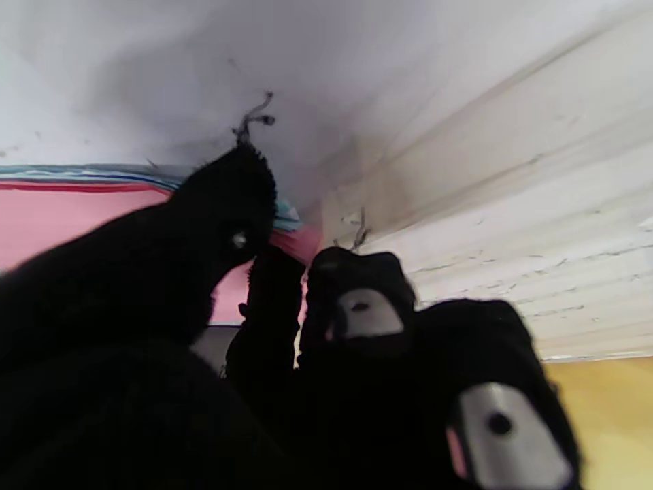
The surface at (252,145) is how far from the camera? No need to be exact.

Roughly 10 centimetres.

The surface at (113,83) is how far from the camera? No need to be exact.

Roughly 8 centimetres.

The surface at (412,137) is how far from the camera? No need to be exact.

Roughly 10 centimetres.

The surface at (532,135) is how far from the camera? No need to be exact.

Roughly 10 centimetres.

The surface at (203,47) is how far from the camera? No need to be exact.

Roughly 7 centimetres.

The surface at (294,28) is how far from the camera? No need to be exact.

Roughly 7 centimetres.

